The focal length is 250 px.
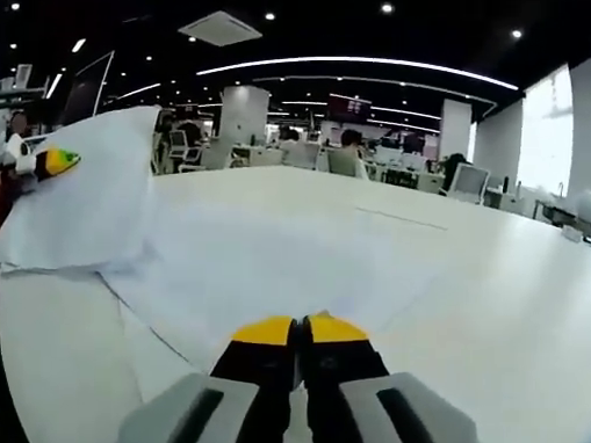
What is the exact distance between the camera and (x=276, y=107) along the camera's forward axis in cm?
511.3

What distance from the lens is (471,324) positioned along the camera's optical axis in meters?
0.157

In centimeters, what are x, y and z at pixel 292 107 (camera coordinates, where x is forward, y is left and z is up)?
(505.3, 8.4, 255.2)

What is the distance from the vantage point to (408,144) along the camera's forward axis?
509.4 centimetres

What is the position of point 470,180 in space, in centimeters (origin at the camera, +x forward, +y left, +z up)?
(206.3, -184.0, 40.6)

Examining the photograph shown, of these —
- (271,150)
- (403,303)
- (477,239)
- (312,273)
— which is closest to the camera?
(403,303)

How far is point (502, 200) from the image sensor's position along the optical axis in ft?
7.431

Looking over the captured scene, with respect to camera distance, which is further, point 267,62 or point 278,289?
point 267,62

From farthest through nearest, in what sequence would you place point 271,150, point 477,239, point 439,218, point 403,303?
point 271,150 > point 439,218 > point 477,239 > point 403,303

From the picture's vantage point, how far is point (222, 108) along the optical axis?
4786 millimetres

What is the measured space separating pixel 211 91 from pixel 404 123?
15.075ft

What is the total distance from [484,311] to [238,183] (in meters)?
0.614

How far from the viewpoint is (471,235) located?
0.400m

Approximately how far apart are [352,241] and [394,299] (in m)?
0.136

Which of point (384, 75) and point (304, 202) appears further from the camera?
point (384, 75)

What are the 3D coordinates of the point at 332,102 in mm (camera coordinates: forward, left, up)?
(2803, -468, 1497)

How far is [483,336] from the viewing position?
5.45 inches

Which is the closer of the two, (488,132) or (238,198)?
(238,198)

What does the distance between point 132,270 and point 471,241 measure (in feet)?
1.663

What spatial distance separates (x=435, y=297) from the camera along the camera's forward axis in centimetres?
20.1

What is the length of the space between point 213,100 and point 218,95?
6.68 inches

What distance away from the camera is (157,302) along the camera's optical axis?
15.7 centimetres

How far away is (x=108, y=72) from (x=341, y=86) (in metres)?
5.741
